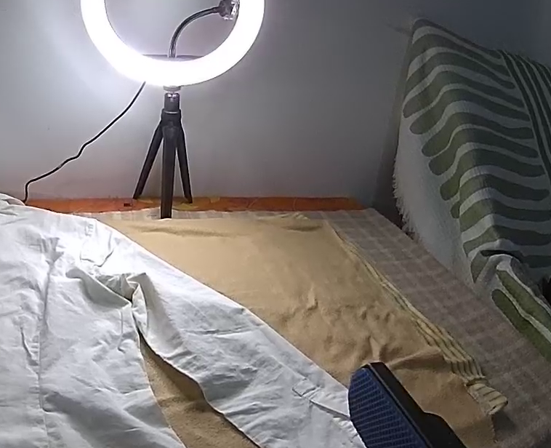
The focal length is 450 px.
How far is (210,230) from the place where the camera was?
65.0 centimetres

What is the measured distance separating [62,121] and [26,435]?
1.779 ft

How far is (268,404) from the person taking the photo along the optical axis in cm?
38.6

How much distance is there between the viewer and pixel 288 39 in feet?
2.42

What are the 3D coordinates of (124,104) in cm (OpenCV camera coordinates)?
(-24.3, -20.2, 69.5)

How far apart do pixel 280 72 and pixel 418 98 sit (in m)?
0.29

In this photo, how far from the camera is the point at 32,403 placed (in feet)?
1.00

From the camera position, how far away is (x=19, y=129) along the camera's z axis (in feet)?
2.10

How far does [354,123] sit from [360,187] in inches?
6.04

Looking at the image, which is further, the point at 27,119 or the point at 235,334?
the point at 27,119

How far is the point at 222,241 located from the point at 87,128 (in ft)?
1.00

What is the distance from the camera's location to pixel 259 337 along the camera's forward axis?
0.45 metres

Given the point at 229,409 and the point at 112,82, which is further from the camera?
the point at 112,82

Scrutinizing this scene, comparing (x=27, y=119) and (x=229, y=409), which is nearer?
(x=229, y=409)

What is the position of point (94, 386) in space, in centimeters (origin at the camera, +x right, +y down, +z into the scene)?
(-15.1, 14.1, 34.5)

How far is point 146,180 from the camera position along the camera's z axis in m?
0.72

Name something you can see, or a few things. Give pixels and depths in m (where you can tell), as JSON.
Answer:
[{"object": "striped blanket", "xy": [506, 182]}, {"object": "tripod", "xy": [170, 137], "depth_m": 0.677}, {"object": "tan-covered table", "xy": [273, 277], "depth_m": 0.585}]

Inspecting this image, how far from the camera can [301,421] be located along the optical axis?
14.73 inches
